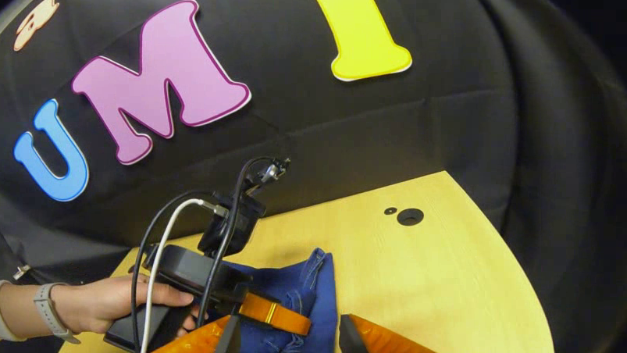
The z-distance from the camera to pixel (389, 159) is 54 cm.
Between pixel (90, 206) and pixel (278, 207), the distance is 60 cm.
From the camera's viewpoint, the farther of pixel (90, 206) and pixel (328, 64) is pixel (90, 206).
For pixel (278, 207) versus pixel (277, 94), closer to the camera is pixel (277, 94).
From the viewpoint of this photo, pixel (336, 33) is 38 cm away.
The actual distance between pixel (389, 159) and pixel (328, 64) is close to 26 cm.
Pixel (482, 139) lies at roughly 49 cm from the camera.
